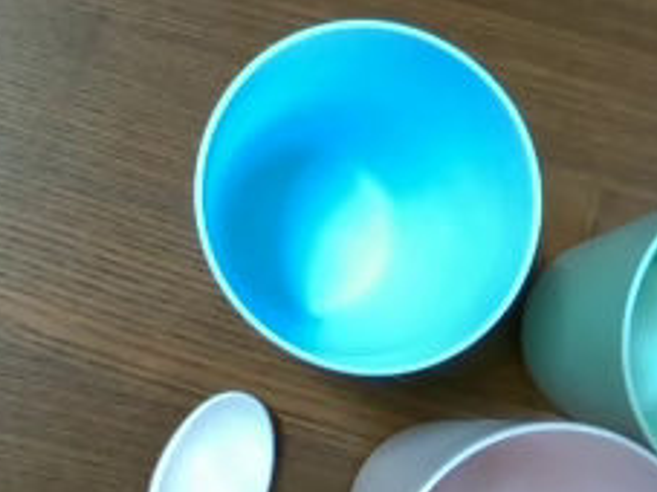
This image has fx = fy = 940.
Query: Verify: the spot at (x=204, y=198) has smaller depth from the camera than the spot at (x=99, y=94).
1: No
2: Yes
Result: 2
Query: Guess how far the spot at (x=612, y=383) is from the lens.
1: 4 inches
2: 9 inches
Result: 2
Query: Find the depth of the spot at (x=345, y=452).
1: 7 inches
2: 11 inches
3: 5 inches
Result: 2
Query: What's the z-distance of the spot at (x=438, y=221) from the camera?
1: 19 inches
2: 5 inches
3: 10 inches
Result: 3
Query: What is the distance between the camera and the spot at (x=247, y=435)?
1: 21 inches
2: 40 inches
3: 11 inches
4: 77 inches
Result: 3
Query: Less than 20 inches from the camera: is that where the spot at (x=290, y=166) is?
1: No
2: Yes
Result: 2
